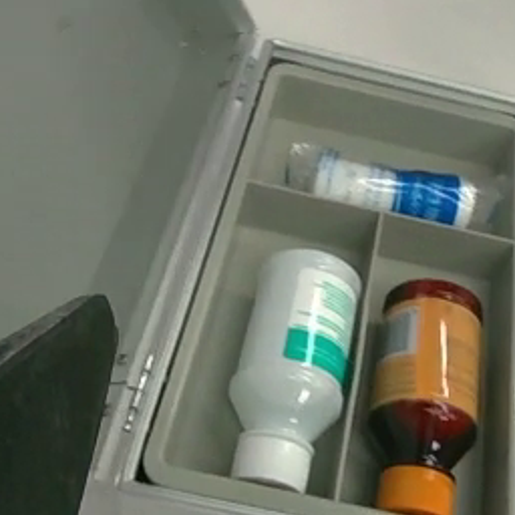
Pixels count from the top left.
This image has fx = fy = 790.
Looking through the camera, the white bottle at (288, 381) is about 30.1cm away.
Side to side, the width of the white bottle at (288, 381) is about 4.1cm.
